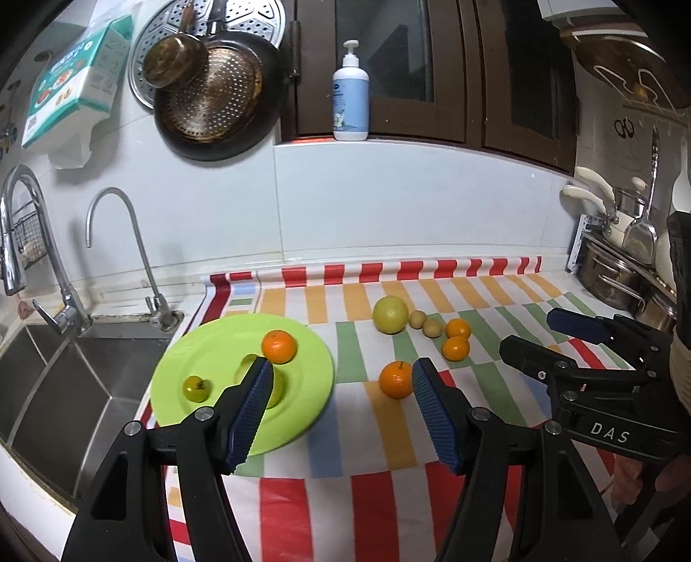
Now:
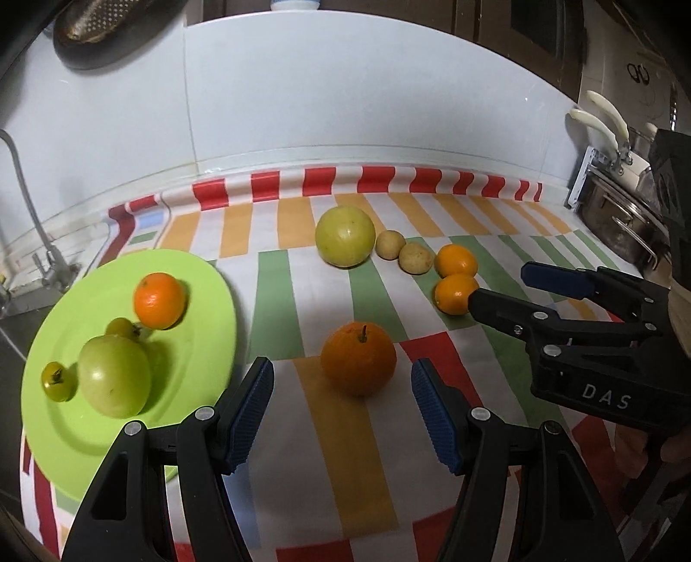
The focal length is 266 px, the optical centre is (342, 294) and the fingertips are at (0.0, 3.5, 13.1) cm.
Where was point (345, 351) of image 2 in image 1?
[391, 375]
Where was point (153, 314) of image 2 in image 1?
[277, 354]
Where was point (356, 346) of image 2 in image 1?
[397, 372]
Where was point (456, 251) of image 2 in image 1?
[459, 322]
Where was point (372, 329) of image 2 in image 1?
[405, 364]
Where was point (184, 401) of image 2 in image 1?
[301, 405]
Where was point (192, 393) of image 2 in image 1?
[306, 401]
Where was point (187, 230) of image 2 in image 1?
[278, 300]
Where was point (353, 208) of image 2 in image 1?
[395, 297]
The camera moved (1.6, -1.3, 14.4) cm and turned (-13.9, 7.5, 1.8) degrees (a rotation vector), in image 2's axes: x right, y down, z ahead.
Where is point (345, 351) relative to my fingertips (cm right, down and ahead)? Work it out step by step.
Same point in image 1: (391, 375)
Lens distortion: too large to triangulate
Depth by eye ≈ 12.9 cm
Right of the camera = (x − centre x) × depth ÷ focal length = (345 − 342) × 12.9 ÷ 266 = 0.1 cm
Down from the camera = (y − centre y) × depth ÷ focal length = (351 − 294) × 12.9 ÷ 266 = 2.8 cm
Offset = (right, down, depth) − fingertips = (0.1, 2.8, 12.9) − (0.0, 3.5, 13.1) = (0.1, -0.7, -0.2) cm
If I closed now, would that point be between the fingertips? yes
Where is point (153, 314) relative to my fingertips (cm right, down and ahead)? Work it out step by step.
Same point in image 1: (277, 354)
Lens distortion: too large to triangulate
Depth by eye ≈ 14.4 cm
Right of the camera ≈ -12.6 cm
Down from the camera ≈ 1.4 cm
Offset = (right, down, depth) − fingertips = (-12.6, 1.4, 14.4) − (0.0, 3.5, 13.1) = (-12.6, -2.1, 1.3) cm
If I closed now, would that point be between the fingertips? no
